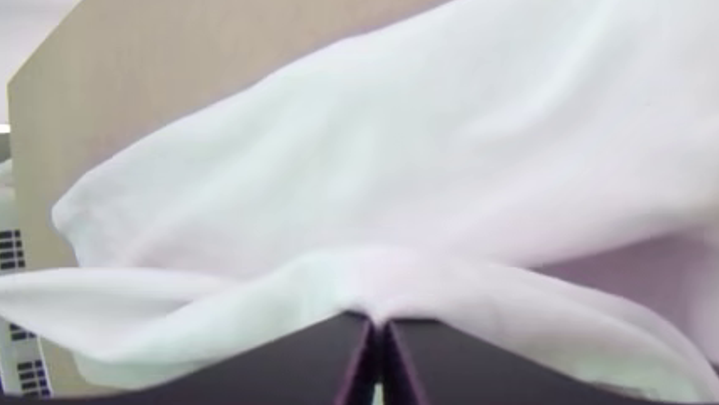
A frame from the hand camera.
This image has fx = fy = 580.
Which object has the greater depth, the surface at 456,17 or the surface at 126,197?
surface at 126,197
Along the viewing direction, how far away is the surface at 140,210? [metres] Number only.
0.413
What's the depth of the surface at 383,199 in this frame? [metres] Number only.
0.228
